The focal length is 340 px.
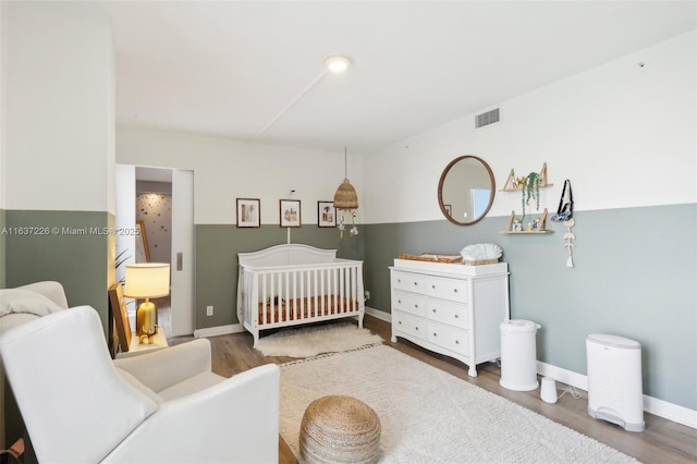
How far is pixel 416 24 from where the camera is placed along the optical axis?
77.7 inches

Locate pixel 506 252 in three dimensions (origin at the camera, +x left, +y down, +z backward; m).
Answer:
(-1.48, 0.19, -3.17)

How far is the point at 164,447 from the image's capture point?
1.15m

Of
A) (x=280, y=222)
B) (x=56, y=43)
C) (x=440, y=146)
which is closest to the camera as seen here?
(x=56, y=43)

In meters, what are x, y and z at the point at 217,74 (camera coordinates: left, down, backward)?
(0.99, -1.19, -2.56)

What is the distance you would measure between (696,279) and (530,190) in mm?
1194

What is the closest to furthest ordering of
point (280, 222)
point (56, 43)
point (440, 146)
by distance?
point (56, 43) → point (440, 146) → point (280, 222)

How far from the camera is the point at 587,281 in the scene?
2.56 m

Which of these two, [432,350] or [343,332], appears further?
[343,332]

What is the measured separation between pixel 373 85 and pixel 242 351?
2892 millimetres

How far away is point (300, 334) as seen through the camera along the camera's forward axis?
4.02 metres

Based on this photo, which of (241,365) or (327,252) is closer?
(241,365)

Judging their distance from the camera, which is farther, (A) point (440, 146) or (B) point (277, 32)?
(A) point (440, 146)

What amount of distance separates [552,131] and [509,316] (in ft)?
5.41

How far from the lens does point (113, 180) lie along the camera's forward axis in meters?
2.21

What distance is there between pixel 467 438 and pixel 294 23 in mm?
2592

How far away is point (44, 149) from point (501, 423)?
9.97ft

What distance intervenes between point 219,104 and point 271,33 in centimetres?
133

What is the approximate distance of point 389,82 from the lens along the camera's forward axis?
2.72 m

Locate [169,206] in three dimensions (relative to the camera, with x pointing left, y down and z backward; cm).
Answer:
(357, -51, -679)

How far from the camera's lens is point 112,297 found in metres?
2.07

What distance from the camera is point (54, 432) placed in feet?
3.25

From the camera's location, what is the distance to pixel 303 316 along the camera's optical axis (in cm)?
391
